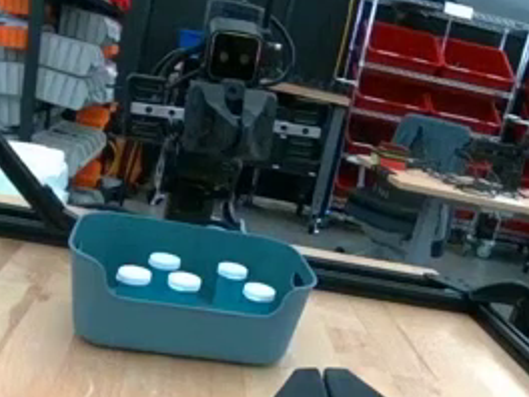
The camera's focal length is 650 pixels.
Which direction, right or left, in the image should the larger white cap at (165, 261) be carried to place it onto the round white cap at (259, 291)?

right

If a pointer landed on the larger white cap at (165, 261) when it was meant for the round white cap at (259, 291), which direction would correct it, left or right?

right

